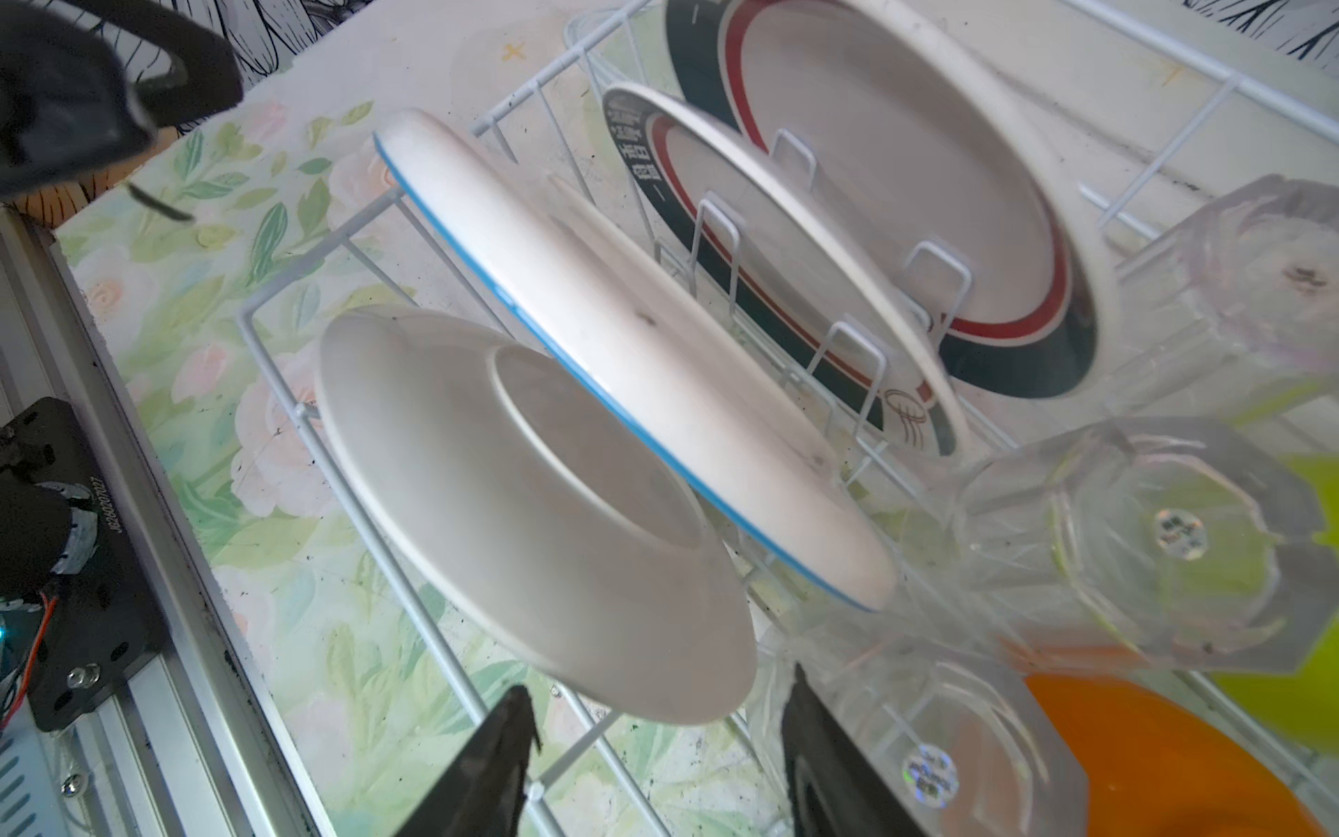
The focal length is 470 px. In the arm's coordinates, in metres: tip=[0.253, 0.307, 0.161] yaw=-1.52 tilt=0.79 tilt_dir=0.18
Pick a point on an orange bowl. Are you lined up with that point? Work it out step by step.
Orange bowl: at (1174, 780)
Spot straight below the gripper: (658, 698)
Error right in the image ≈ 0.152 m
Error up in the image ≈ -0.029 m
Image right, in the arm's axes = (cos(yaw), sin(yaw)) = (cos(-1.52), sin(-1.52)) = (0.051, -0.999)
Image up, in the arm's axes = (-sin(yaw), cos(yaw)) = (0.999, 0.051)
Move = error right × image right + error up × image up = 0.152 × (0.051, -0.999) + (-0.029) × (0.999, 0.051) = (-0.021, -0.153) m
New position = tip + move = (0.253, 0.307) + (-0.021, -0.153) = (0.232, 0.154) m
Length of the move = √((-0.021)² + (-0.153)²) = 0.154 m
Lined up (within 0.02 m)? 0.154 ≥ 0.02, so no
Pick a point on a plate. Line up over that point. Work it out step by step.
Plate: at (588, 291)
Spot straight below the gripper: (658, 698)
Error right in the image ≈ -0.006 m
Error up in the image ≈ 0.065 m
Image right, in the arm's axes = (cos(yaw), sin(yaw)) = (cos(-1.52), sin(-1.52)) = (0.051, -0.999)
Image up, in the arm's axes = (-sin(yaw), cos(yaw)) = (0.999, 0.051)
Move = error right × image right + error up × image up = -0.006 × (0.051, -0.999) + 0.065 × (0.999, 0.051) = (0.065, 0.009) m
New position = tip + move = (0.253, 0.307) + (0.065, 0.009) = (0.318, 0.316) m
Length of the move = √(0.065² + 0.009²) = 0.066 m
Lined up already (within 0.02 m)? 0.066 ≥ 0.02, so no
